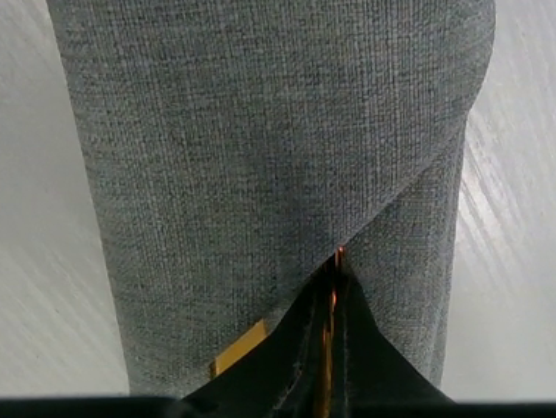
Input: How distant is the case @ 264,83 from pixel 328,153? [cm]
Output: 1.9
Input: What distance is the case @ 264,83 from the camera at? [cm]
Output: 11.7
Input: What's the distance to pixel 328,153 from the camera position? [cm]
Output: 12.1
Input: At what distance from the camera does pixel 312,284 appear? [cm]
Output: 13.6
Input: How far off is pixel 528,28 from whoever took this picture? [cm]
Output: 13.1
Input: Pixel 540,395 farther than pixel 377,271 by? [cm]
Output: 4.6
